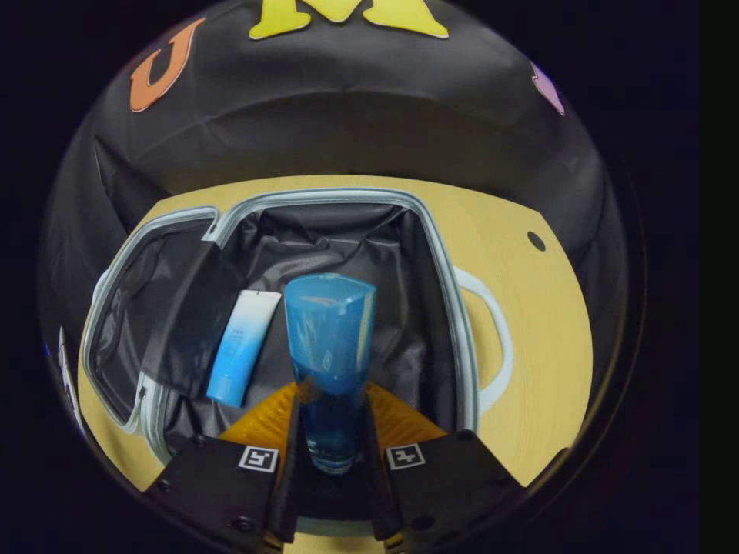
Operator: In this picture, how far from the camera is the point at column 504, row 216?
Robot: About 17.3in
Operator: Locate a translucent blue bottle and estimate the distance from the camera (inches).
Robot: column 329, row 338, 3.3in
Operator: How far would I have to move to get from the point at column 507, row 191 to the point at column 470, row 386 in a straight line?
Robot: About 24.7in
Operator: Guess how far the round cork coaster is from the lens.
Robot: Not in frame
